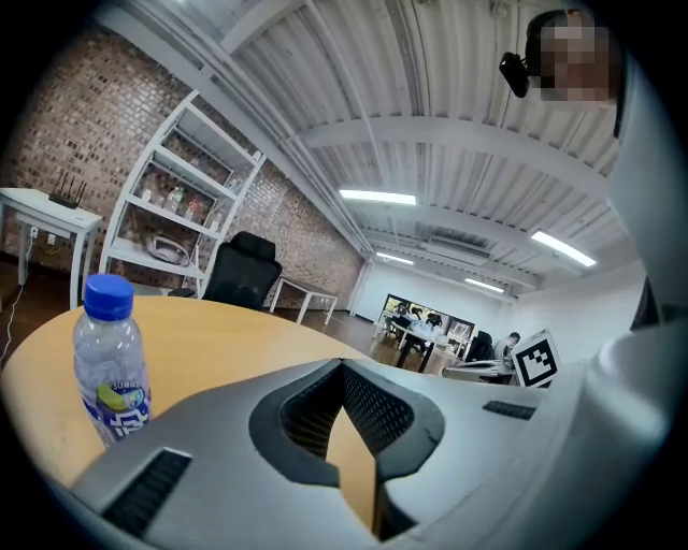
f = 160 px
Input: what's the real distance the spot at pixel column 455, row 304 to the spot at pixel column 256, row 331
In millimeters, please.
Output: 5659 millimeters or so.
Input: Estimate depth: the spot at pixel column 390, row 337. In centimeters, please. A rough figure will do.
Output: Around 459 centimeters.
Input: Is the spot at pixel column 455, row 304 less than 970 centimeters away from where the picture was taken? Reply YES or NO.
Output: YES
